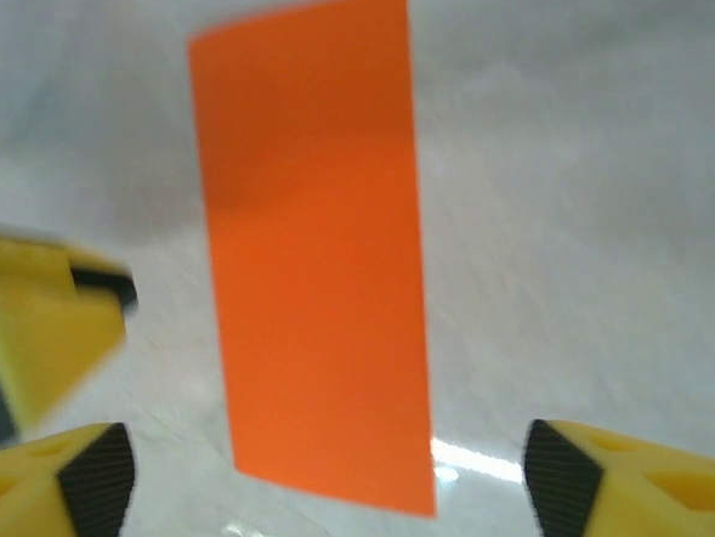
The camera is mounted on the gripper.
- How far does the arm still need to advance before the fingertips are even with the narrow bright orange strip?
[1] 10.2cm
[2] 16.0cm
- 1
- By how much, and which way, is the narrow bright orange strip off to the side of the gripper?
- 0.4cm to the left
